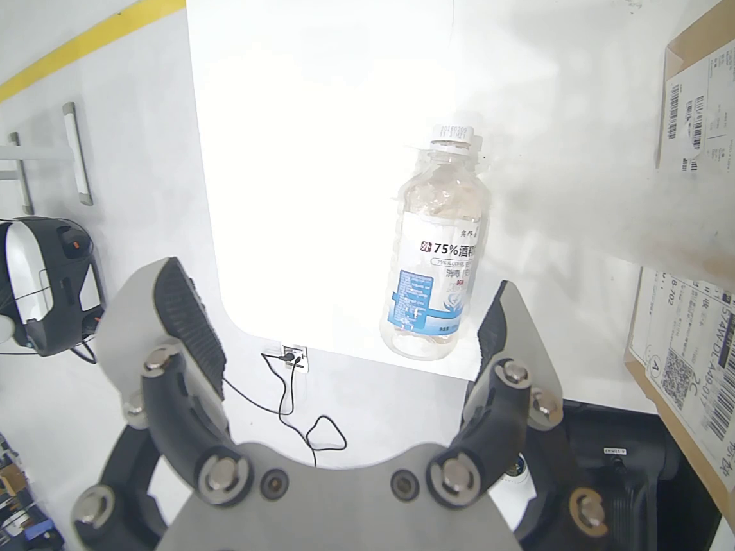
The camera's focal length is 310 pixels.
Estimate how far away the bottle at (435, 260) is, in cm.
23.2
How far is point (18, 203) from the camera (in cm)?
175.7
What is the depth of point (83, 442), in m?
2.205
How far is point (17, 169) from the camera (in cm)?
167.1
